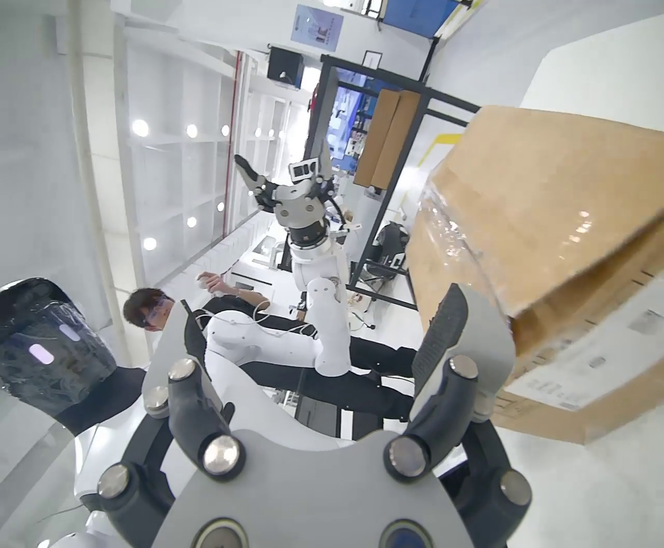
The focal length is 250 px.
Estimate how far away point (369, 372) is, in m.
1.100
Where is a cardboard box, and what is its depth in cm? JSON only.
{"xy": [395, 109], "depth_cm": 82.3}
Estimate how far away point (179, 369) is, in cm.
7.5
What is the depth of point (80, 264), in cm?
333.2
